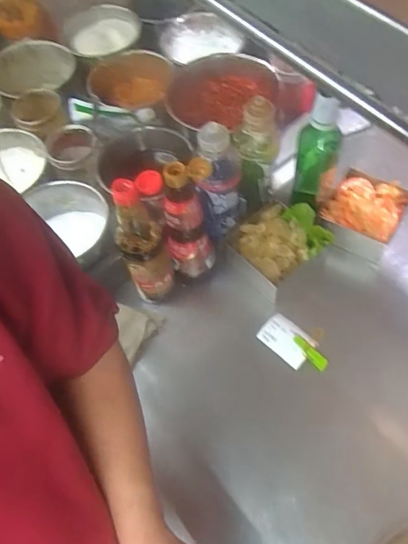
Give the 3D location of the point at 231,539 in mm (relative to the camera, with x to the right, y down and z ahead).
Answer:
(36, 348, 564)

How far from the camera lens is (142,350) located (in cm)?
69.7

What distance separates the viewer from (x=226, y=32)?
94.6 cm

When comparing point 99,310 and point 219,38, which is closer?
point 99,310

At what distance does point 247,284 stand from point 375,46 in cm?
51.4

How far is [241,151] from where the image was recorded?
0.692m

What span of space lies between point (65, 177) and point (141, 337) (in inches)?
11.81

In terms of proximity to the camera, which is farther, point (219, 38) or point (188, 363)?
point (219, 38)

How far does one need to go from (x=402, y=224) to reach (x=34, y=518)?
68.7 cm

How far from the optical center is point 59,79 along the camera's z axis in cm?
98.7

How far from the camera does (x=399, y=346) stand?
2.207 feet

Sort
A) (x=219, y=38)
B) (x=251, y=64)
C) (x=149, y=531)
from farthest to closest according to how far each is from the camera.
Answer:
(x=219, y=38), (x=251, y=64), (x=149, y=531)

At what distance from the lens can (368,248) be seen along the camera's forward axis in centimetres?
71.1

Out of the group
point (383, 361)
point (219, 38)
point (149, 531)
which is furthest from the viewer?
point (219, 38)

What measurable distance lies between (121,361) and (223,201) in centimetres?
32.1

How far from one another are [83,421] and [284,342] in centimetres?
35.1

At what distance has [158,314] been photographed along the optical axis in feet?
2.392

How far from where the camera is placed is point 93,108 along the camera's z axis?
761 millimetres

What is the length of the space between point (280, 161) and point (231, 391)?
1.481 ft

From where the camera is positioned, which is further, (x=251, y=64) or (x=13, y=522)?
(x=251, y=64)

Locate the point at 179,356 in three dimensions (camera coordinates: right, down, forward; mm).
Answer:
(-37, 135, 708)

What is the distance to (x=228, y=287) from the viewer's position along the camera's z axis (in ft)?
2.413

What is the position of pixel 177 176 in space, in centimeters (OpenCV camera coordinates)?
(-3.2, -11.9, 59.3)
